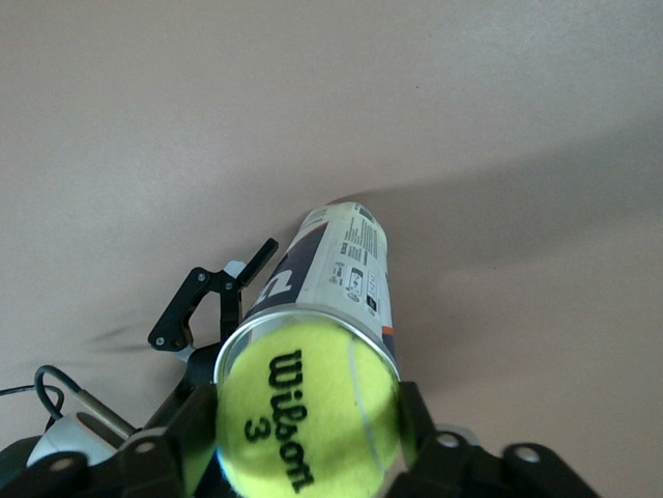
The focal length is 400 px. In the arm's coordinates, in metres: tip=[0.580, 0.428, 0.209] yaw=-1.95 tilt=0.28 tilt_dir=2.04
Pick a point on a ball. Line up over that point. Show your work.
Ball: pixel (311, 415)
Going straight down, the gripper lands at: (307, 396)
Offset right in the image ~ 0.010 m
Offset up in the image ~ 0.019 m, ignoring height (the point only appears below the landing spot because of the viewpoint)
Image right, in the arm's axes = (cos(yaw), sin(yaw)) = (cos(-1.95), sin(-1.95)) = (-0.370, -0.929)
Image up, in the arm's axes = (-sin(yaw), cos(yaw)) = (0.929, -0.370)
Move = offset right * image right + offset up * image up = 0.010 * (-0.370, -0.929) + 0.019 * (0.929, -0.370) = (0.014, -0.016) m
Goal = tip + move = (0.580, 0.428) + (0.014, -0.016) = (0.594, 0.412) m
Length of the move = sqrt(0.014**2 + (-0.016)**2) = 0.021 m
Lined up to begin with (within 0.02 m)? 0.021 >= 0.02, so no
